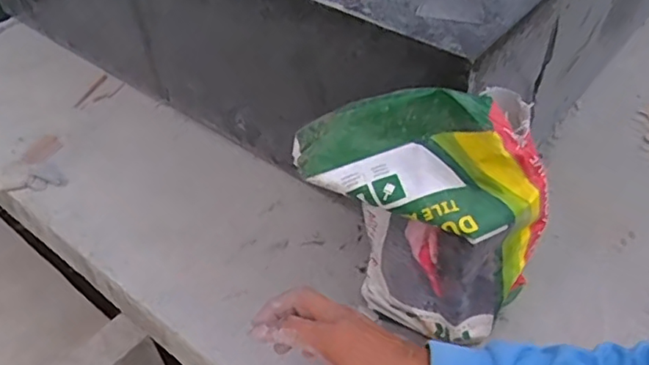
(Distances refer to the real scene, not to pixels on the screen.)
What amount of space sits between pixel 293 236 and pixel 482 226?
1.532 feet

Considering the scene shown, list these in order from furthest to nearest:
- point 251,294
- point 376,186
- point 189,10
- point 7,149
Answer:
1. point 7,149
2. point 189,10
3. point 251,294
4. point 376,186

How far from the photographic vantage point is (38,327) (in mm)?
1758

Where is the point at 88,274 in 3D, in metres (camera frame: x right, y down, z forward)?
(-0.499, 0.195, 1.218)

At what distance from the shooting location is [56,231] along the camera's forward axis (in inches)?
47.07

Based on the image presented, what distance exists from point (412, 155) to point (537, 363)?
0.420m

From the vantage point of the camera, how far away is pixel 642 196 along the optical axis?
51.59 inches

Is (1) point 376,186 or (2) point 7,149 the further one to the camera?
(2) point 7,149

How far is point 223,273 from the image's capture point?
1094mm

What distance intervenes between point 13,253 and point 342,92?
153.8 centimetres

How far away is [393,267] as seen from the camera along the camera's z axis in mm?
926

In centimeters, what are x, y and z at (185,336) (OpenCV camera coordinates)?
(-24.2, 26.7, 100.0)

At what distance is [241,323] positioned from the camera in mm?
1020

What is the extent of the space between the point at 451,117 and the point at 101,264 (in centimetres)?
72.7

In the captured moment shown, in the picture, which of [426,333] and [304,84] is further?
[304,84]

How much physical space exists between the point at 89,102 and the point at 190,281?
2.325 feet

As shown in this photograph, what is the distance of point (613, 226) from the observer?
1.127 metres

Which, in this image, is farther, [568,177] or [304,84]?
[568,177]

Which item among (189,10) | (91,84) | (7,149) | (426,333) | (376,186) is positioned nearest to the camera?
(376,186)

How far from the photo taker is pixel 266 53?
1.075m

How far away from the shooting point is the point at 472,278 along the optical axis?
0.828 meters

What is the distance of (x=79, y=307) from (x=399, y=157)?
1.384 meters

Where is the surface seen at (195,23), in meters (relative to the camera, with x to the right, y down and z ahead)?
(-0.263, -0.325, 1.173)
